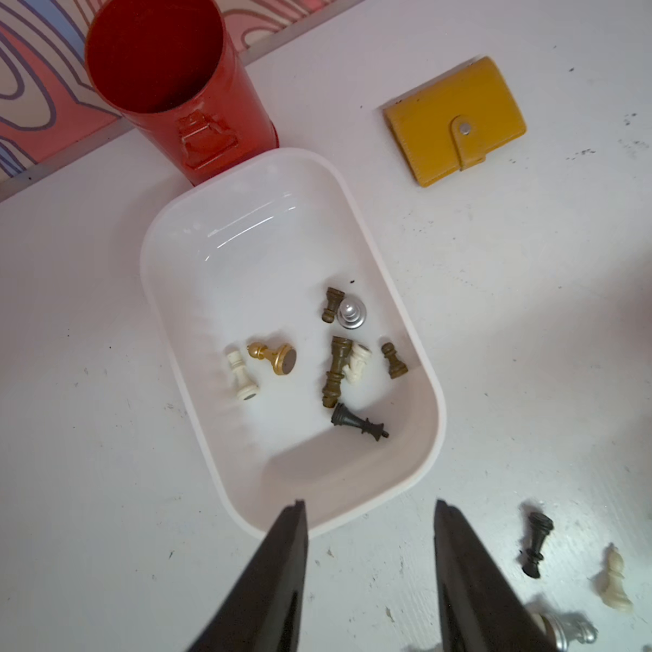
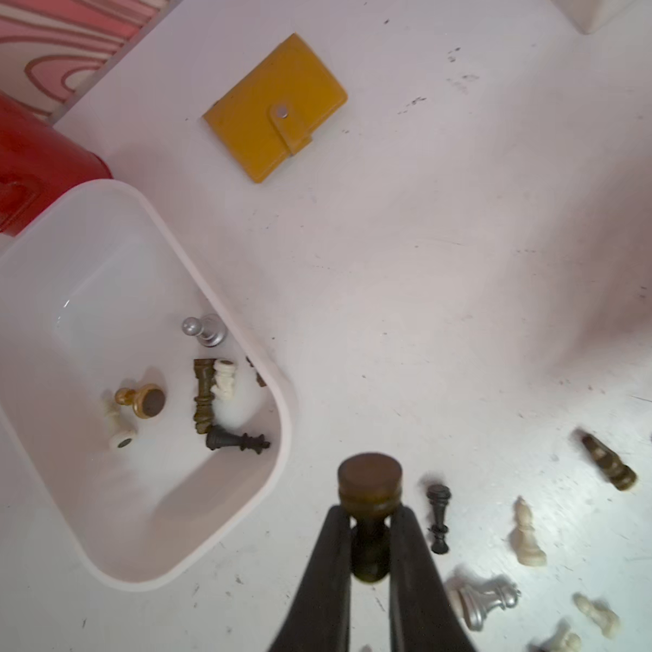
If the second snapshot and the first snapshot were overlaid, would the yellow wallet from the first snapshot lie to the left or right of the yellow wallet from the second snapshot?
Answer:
right
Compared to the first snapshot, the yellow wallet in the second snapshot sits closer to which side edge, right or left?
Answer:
left
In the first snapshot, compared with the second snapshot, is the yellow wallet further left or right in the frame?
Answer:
right
